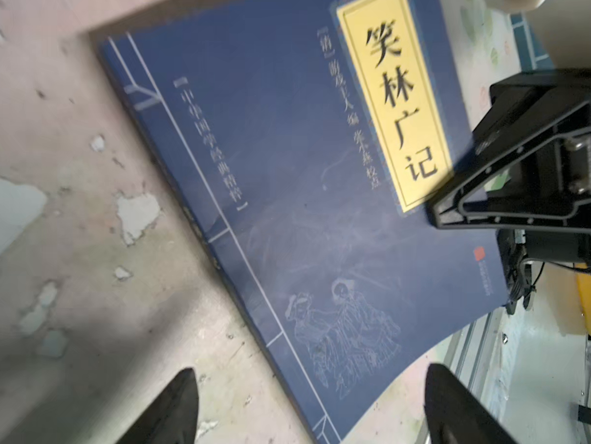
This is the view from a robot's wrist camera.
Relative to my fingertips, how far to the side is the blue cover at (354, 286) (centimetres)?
2.1cm right, more or less.

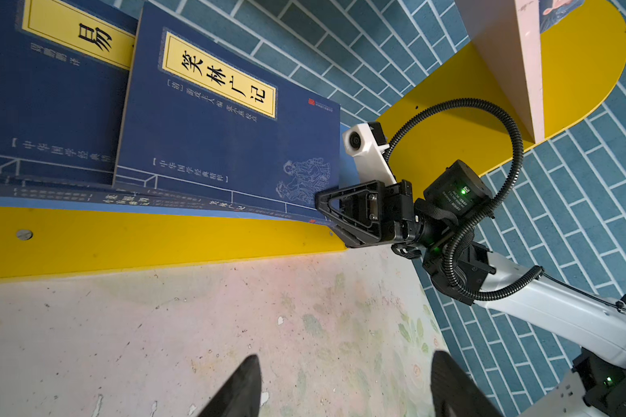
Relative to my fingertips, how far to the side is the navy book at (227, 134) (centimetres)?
9.1cm left, more or less.

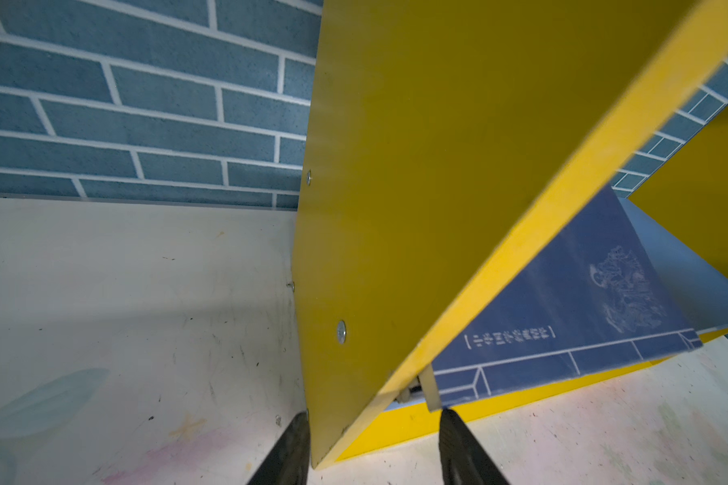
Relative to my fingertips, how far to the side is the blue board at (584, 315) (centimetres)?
10.4cm right, more or less.

